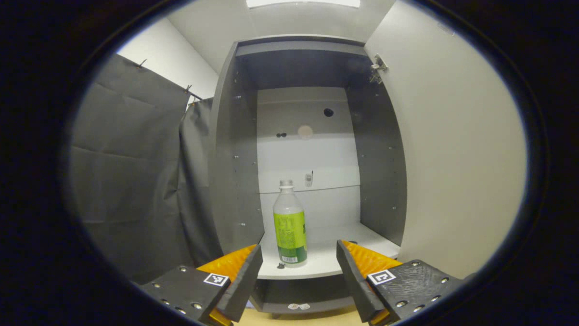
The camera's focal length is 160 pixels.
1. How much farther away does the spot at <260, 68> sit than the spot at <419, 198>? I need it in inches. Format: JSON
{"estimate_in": 7.3}
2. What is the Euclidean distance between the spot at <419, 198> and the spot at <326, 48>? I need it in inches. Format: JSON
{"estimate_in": 18.1}
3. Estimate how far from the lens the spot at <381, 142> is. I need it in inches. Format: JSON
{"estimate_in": 14.4}
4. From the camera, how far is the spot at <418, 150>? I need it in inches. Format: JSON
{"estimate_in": 8.5}
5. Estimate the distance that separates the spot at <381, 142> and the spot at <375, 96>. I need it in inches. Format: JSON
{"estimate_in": 6.1}
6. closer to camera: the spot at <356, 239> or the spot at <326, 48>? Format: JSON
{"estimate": "spot at <326, 48>"}
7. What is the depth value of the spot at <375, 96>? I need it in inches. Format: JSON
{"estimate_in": 13.8}
